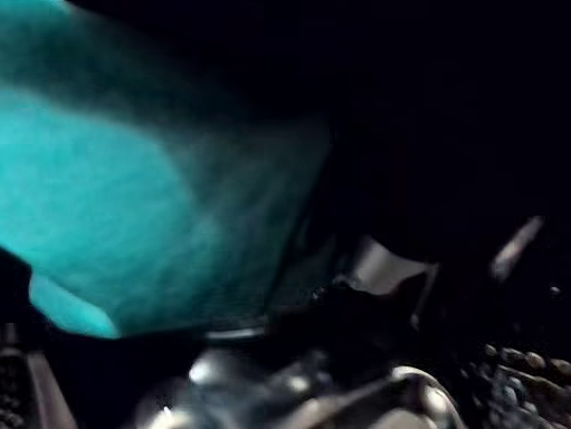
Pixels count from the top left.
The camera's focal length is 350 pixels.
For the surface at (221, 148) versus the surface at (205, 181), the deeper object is the surface at (205, 181).
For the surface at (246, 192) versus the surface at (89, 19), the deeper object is the surface at (246, 192).
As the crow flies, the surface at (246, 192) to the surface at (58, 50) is 3.6cm.
